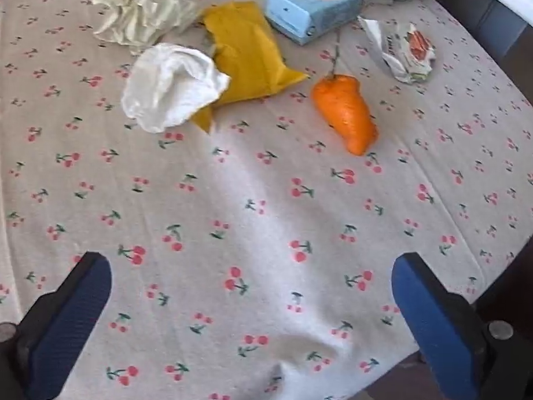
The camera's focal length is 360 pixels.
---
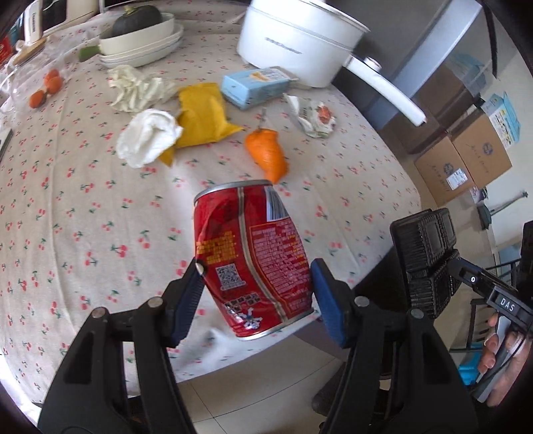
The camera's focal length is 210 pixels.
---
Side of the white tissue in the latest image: left.
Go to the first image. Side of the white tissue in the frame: left.
